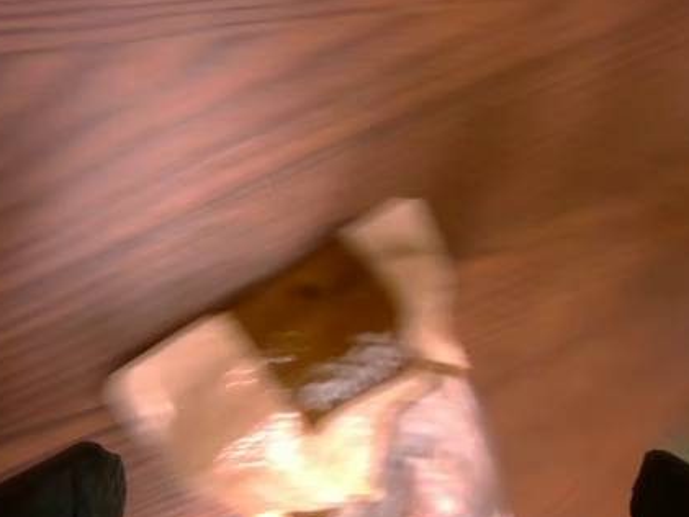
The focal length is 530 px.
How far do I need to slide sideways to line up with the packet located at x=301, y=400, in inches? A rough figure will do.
Just about 1 in to the left.

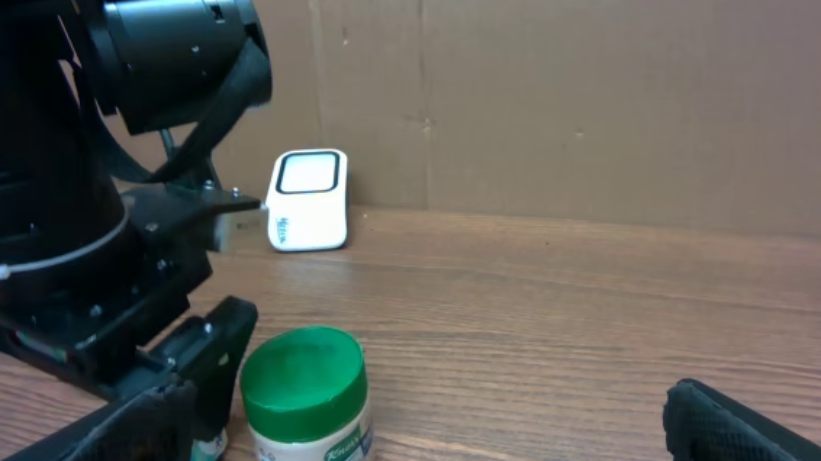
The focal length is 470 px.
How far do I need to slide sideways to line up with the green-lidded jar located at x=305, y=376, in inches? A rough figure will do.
Just about 3 in to the left.

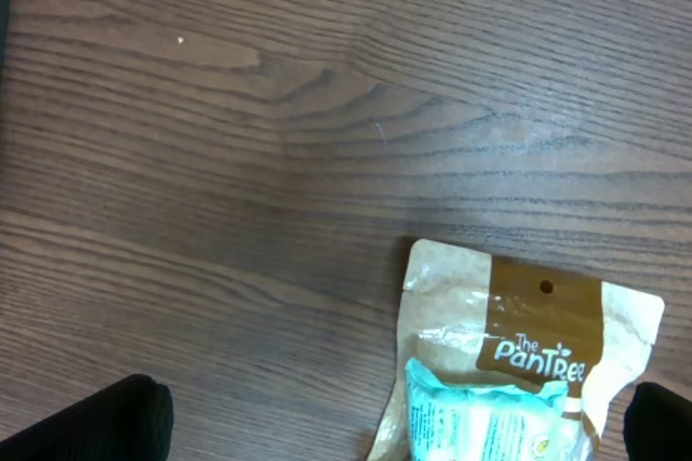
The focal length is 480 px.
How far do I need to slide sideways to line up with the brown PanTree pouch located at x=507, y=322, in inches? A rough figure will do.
Just about 2 in to the right.

